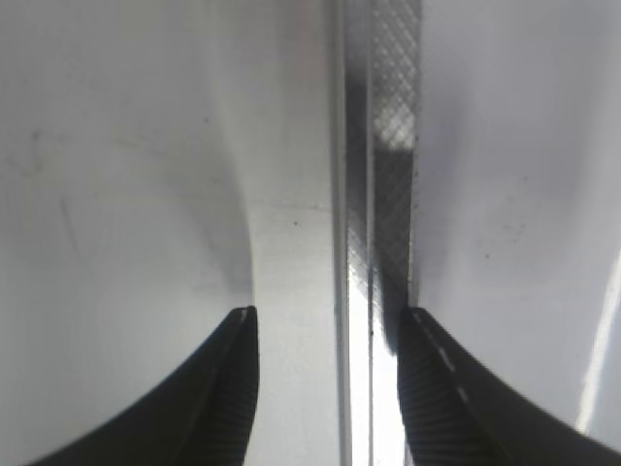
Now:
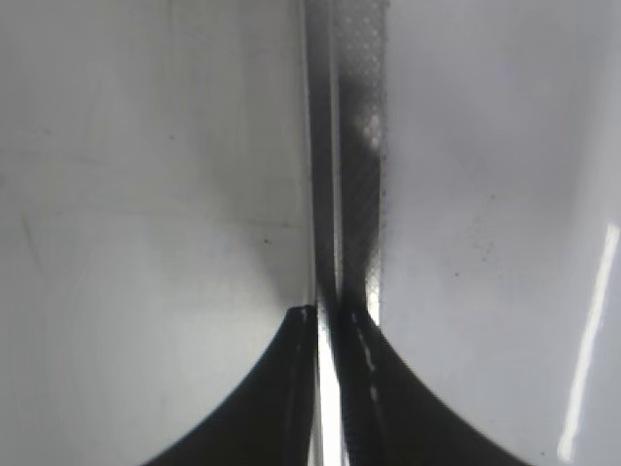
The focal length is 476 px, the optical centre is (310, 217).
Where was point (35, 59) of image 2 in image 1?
[54, 49]
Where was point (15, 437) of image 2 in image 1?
[33, 422]
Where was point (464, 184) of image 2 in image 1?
[475, 172]
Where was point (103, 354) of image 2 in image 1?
[120, 340]
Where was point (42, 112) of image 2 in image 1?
[61, 101]
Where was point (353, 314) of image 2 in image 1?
on the gripper
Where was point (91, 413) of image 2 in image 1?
[108, 397]
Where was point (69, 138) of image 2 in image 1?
[87, 126]
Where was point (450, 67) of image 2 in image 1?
[463, 54]
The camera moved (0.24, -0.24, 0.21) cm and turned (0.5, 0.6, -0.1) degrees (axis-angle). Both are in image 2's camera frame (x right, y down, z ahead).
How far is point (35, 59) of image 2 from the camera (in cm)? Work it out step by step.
Same point in image 1: (54, 49)
Lens distortion: small
With the camera's turn undone = (54, 49) rotated by (-0.5, -0.6, 0.1) degrees = (49, 52)
Shift in x = 49 - 35 = 14 px
Pixels from centre = 49 - 310 = -261 px
Depth = (focal length · move right - pixels from centre · move ahead) / shift = (476 · 0.24 - (-261) · 0.21) / 14 = (114.24 - (-54.81)) / 14 = 169.05 / 14 = 12.1 cm
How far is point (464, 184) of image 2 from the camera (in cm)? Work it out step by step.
Same point in image 1: (475, 172)
Lens distortion: small
With the camera's turn undone = (475, 172) rotated by (-0.5, -0.6, 0.1) degrees = (469, 177)
Shift in y = 177 - 184 = -7 px, too small to triangulate
Estimated depth ≈ 13.4 cm
